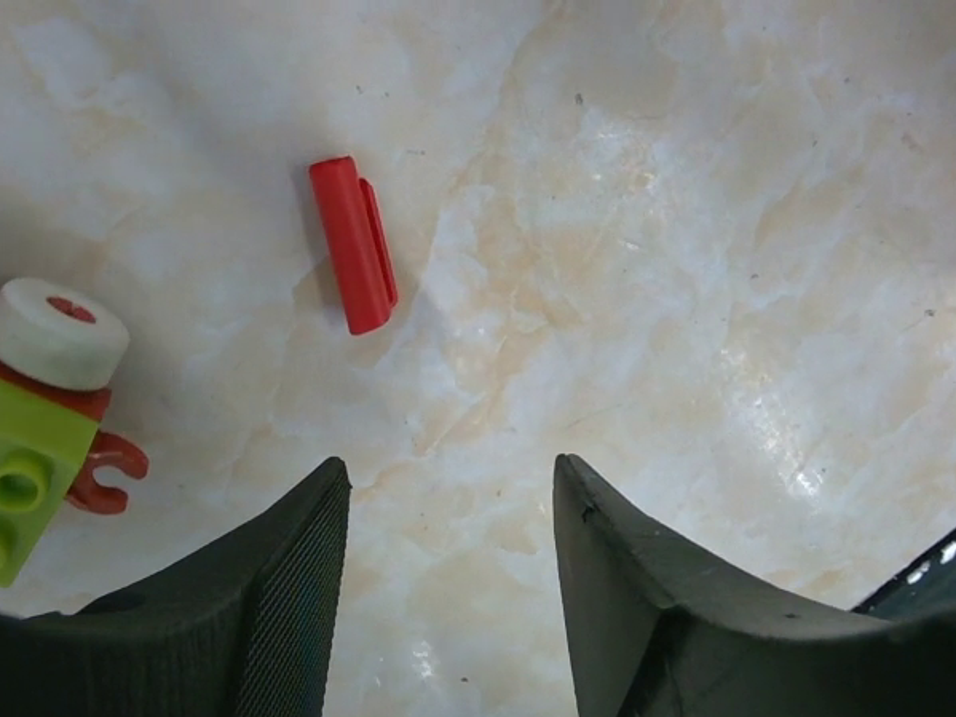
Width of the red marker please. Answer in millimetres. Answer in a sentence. My estimate is 15 millimetres.
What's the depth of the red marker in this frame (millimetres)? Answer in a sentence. I'd estimate 162 millimetres.
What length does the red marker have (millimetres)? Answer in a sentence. I'd say 42 millimetres.
